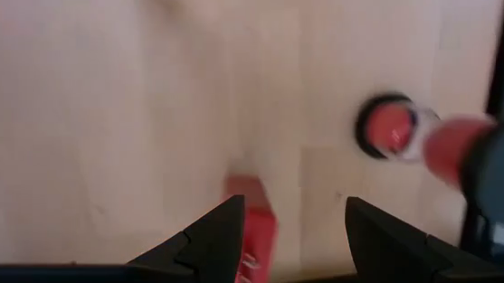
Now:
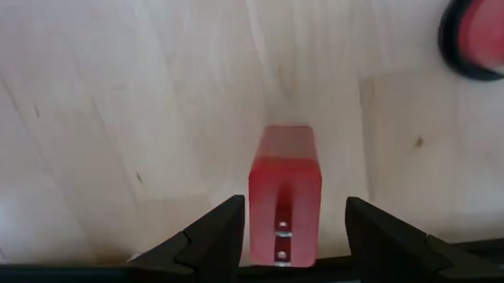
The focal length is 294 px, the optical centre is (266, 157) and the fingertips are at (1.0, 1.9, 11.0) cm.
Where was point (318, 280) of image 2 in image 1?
out of view
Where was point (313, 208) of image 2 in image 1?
[265, 246]
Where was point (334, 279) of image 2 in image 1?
out of view
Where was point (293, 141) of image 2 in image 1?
[250, 191]
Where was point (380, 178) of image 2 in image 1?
[310, 223]
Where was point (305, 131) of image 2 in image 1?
[257, 183]
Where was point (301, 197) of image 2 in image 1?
[259, 237]
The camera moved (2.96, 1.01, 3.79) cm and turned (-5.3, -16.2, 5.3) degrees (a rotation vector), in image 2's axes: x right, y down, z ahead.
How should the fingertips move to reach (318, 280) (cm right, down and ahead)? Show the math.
Match in image 1: out of view, so can't triangulate
Depth by eye ≈ 17.5 cm
Right of the camera = (x - centre x) * depth / focal length = (318 - 266) * 17.5 / 294 = 3.1 cm
Down from the camera = (y - centre y) * depth / focal length = (280 - 157) * 17.5 / 294 = 7.3 cm
Offset = (right, down, depth) - fingertips = (3.1, 7.3, 17.5) - (1.0, 1.9, 11.0) = (2.1, 5.4, 6.5) cm
Would closing now pinch that exact spot? no
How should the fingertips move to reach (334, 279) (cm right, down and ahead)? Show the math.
Match in image 1: out of view, so can't triangulate
Depth by eye ≈ 17.4 cm
Right of the camera = (x - centre x) * depth / focal length = (334 - 266) * 17.4 / 294 = 4.0 cm
Down from the camera = (y - centre y) * depth / focal length = (279 - 157) * 17.4 / 294 = 7.2 cm
Offset = (right, down, depth) - fingertips = (4.0, 7.2, 17.4) - (1.0, 1.9, 11.0) = (3.0, 5.3, 6.4) cm
Would closing now pinch that exact spot? no
